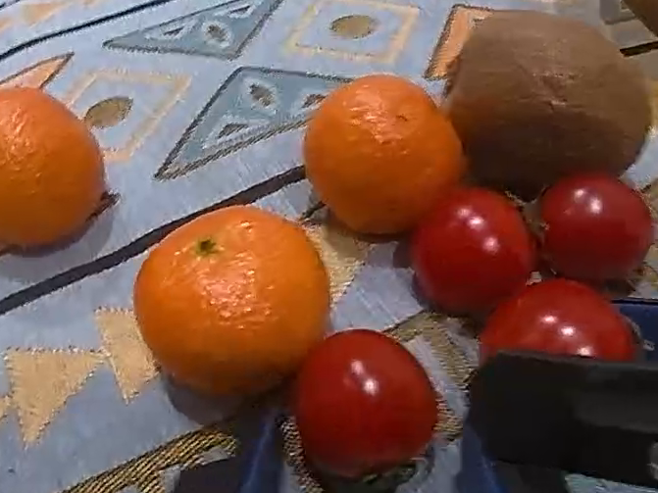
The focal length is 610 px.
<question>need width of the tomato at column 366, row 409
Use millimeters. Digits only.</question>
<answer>26</answer>
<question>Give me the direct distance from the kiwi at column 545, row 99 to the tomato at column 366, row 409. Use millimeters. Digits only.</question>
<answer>88</answer>
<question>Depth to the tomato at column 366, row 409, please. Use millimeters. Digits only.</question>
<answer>106</answer>
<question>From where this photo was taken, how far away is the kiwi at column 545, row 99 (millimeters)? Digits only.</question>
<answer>142</answer>
